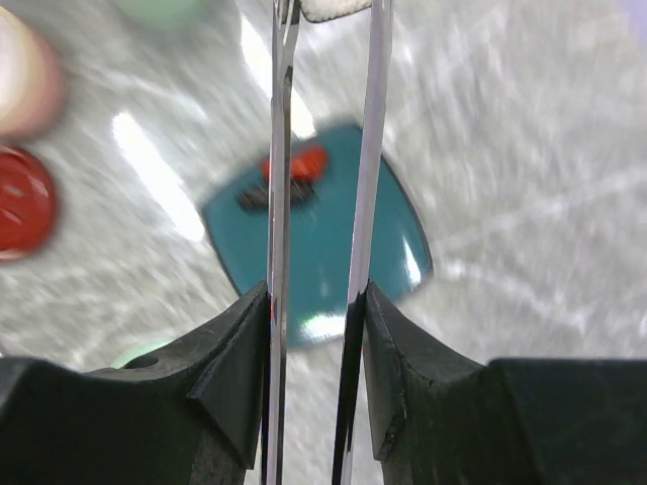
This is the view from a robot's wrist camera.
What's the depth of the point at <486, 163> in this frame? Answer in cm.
39.4 cm
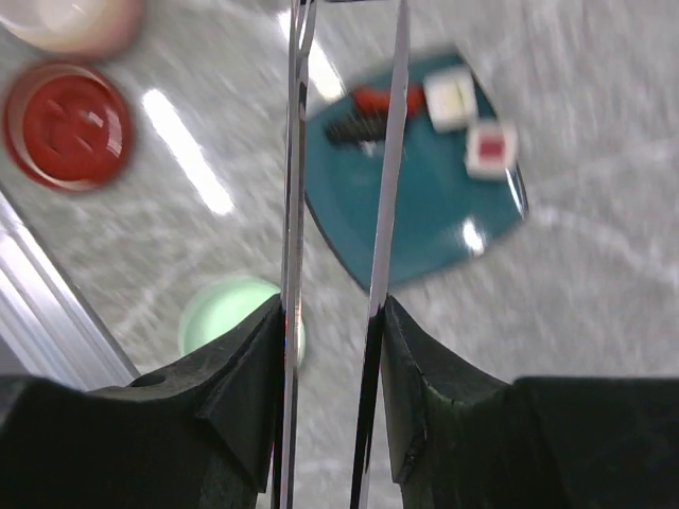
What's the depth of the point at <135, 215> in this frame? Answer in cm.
40.5 cm
